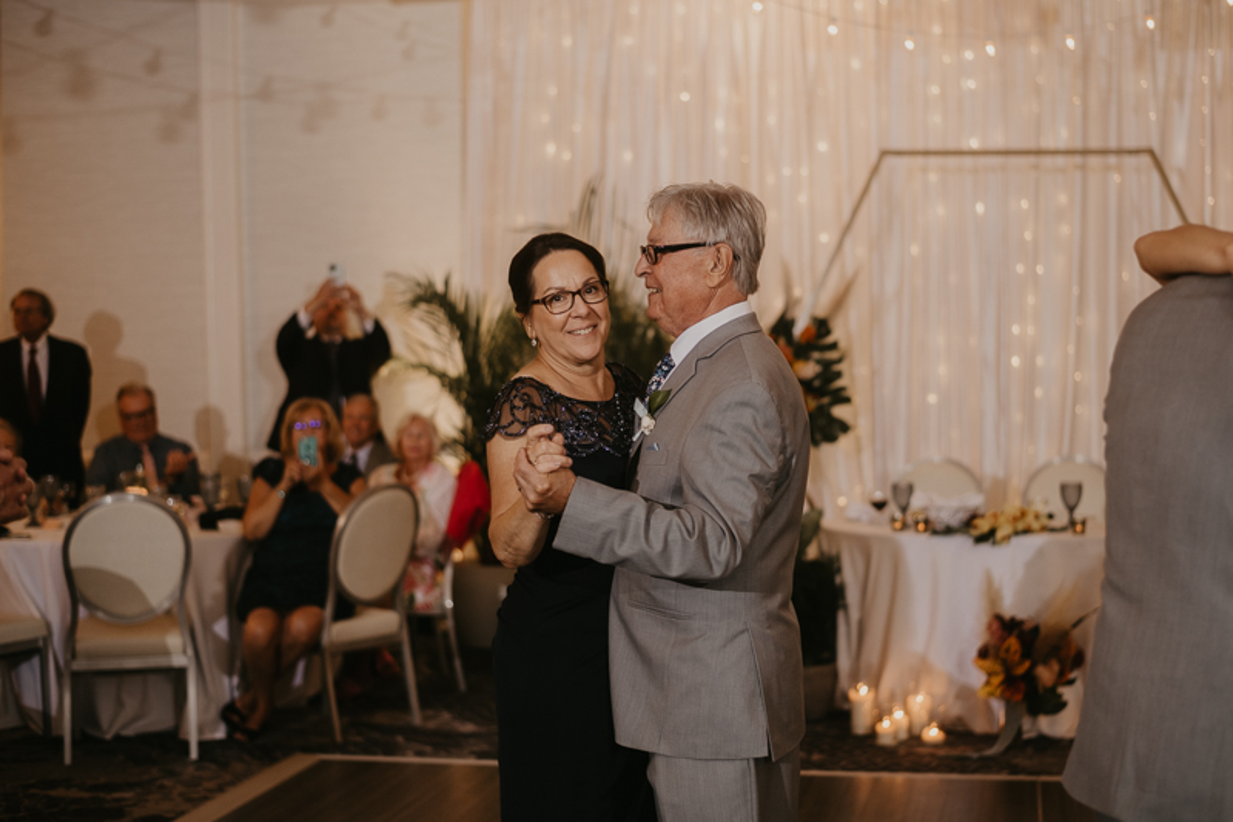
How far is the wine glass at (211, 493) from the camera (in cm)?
483.6
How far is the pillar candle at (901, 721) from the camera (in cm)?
442.6
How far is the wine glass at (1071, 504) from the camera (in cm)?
444.5
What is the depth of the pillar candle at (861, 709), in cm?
452.0
